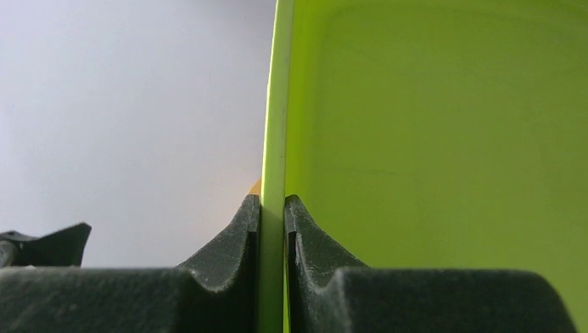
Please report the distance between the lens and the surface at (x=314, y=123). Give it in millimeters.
220

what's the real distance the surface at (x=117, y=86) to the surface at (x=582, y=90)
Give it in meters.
0.635

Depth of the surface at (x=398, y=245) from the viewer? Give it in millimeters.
206

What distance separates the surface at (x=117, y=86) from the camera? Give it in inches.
24.7

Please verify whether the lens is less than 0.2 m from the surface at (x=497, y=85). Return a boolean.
False

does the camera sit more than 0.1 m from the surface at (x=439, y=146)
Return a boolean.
True

